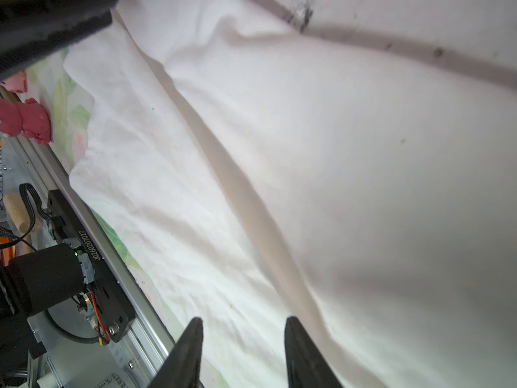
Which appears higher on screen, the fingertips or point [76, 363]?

the fingertips

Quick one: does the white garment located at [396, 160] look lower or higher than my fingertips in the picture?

higher

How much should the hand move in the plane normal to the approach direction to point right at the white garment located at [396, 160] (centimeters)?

right: 7 centimeters and up: 6 centimeters

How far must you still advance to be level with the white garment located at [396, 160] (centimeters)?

3 centimeters

